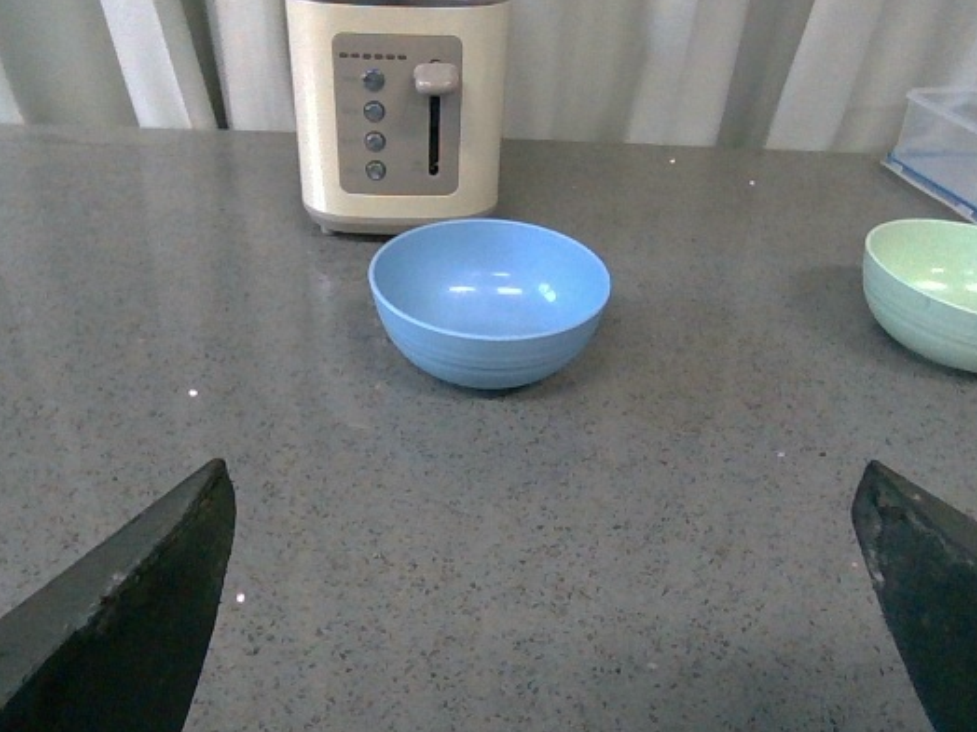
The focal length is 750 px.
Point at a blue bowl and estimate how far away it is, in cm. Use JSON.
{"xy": [487, 298], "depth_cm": 47.6}
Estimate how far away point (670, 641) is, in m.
0.29
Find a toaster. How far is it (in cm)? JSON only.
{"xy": [398, 86], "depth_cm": 49.9}
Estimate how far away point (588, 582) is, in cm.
31.1
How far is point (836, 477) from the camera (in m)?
0.37
